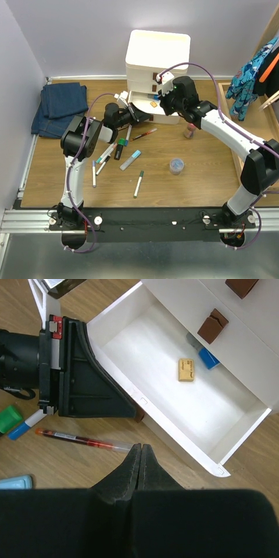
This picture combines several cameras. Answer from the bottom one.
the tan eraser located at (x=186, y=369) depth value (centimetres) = 33.9
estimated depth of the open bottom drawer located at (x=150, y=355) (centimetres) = 35.7
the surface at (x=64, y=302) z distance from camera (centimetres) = 37.4
